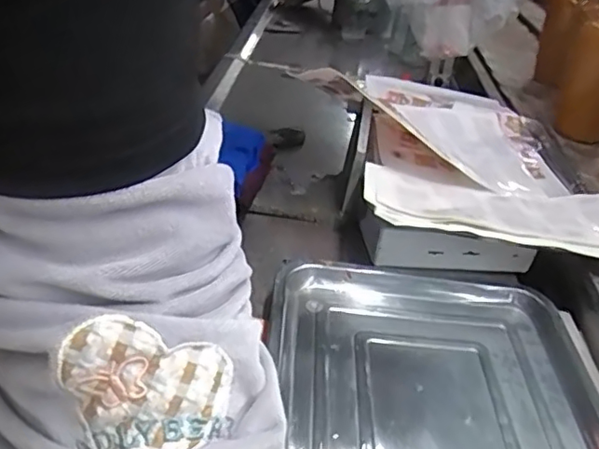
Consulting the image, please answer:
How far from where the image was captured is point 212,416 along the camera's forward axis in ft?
0.672

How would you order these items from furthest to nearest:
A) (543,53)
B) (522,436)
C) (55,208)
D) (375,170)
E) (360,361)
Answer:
(543,53)
(375,170)
(360,361)
(522,436)
(55,208)

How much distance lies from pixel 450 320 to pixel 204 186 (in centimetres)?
37.2

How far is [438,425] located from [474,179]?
30.5cm

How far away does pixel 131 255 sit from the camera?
0.641 feet

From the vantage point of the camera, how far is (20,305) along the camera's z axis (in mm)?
193

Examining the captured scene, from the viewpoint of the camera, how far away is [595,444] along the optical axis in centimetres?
41.7

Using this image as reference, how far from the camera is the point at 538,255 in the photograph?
587 mm

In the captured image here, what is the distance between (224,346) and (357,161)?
425mm

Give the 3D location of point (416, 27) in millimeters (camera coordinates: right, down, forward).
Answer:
(201, -336, 995)

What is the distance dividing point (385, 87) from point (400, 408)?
516 millimetres

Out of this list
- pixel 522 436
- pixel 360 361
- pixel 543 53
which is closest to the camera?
pixel 522 436

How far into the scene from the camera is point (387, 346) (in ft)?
1.605

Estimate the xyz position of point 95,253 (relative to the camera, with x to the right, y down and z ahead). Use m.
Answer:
(-0.066, 0.009, 0.194)

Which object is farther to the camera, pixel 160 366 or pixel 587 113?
pixel 587 113

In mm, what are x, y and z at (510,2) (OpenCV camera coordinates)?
(327, -345, 897)

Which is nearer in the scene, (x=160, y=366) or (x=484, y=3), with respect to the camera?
(x=160, y=366)

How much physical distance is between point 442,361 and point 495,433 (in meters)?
0.074

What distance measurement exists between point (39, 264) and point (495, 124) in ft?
2.375

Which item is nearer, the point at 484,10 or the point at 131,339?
the point at 131,339

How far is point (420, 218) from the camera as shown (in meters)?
0.533

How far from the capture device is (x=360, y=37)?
1.306 meters

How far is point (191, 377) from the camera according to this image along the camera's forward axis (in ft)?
0.654
